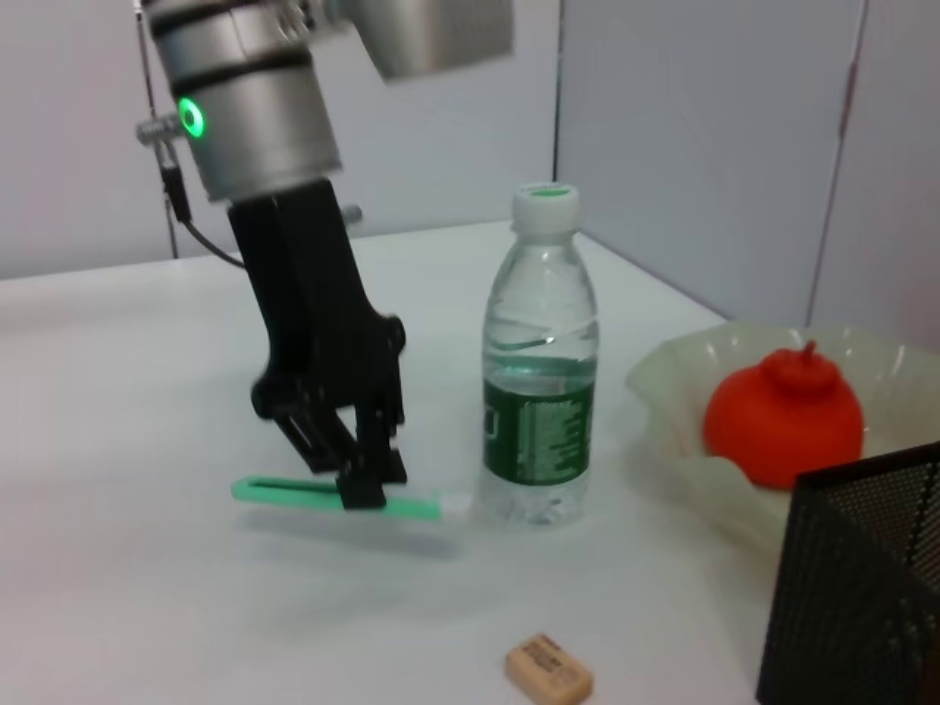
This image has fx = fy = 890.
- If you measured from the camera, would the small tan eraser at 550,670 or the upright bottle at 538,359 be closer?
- the small tan eraser
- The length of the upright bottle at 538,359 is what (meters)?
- 0.180 meters
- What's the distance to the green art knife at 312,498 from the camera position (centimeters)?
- 43.3 centimeters
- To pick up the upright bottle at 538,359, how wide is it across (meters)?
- 0.058 meters
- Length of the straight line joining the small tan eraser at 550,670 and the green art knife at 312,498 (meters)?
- 0.141 meters
